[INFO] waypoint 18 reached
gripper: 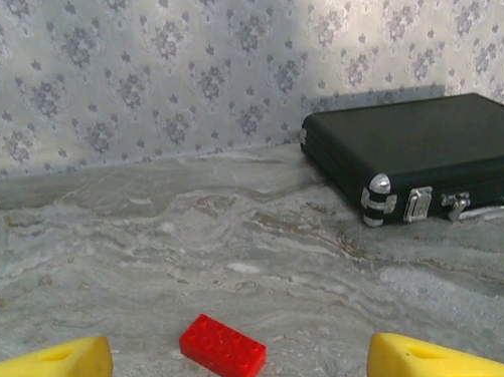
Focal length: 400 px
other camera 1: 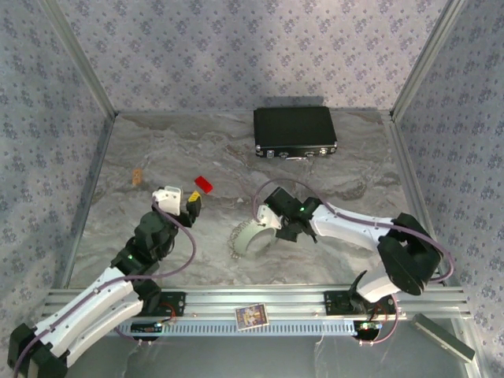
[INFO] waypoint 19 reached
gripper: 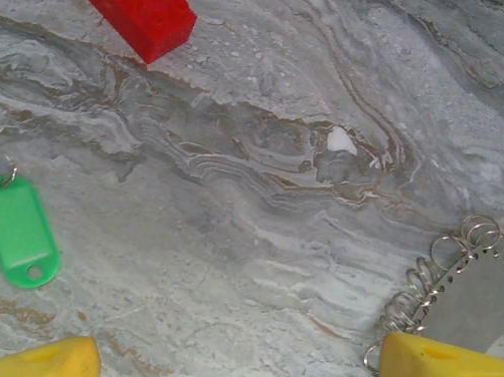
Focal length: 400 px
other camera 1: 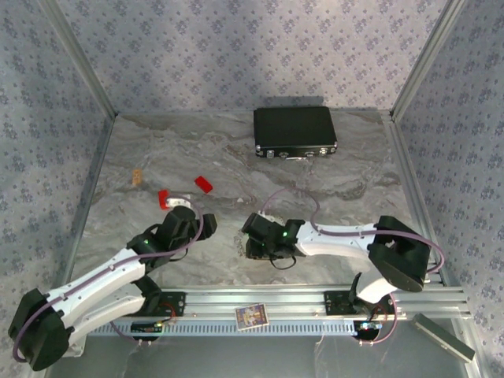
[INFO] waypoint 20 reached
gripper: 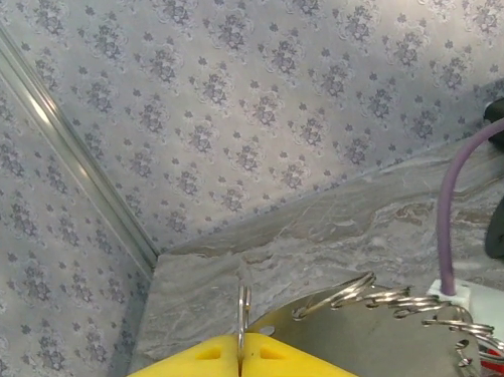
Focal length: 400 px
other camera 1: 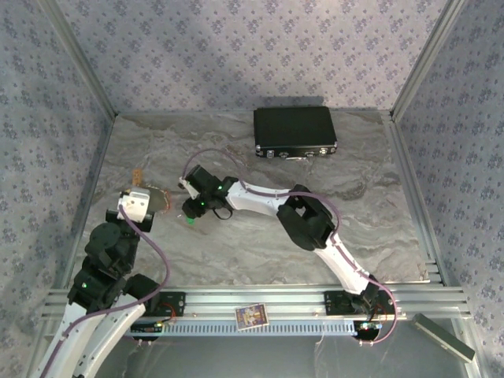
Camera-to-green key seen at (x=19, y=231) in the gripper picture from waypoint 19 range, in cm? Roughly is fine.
15
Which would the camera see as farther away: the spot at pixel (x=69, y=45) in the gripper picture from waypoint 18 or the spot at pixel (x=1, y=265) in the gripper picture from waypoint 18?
spot at pixel (x=69, y=45) in the gripper picture from waypoint 18
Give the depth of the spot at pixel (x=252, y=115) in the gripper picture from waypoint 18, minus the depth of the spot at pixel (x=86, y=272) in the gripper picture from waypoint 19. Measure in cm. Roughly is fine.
46
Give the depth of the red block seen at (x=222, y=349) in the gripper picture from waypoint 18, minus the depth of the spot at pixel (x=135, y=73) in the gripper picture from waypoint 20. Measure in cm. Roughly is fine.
-32
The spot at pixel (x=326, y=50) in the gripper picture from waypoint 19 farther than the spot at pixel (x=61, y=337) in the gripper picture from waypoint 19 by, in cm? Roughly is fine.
12
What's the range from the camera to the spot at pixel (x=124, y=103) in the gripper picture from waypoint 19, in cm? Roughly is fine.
20
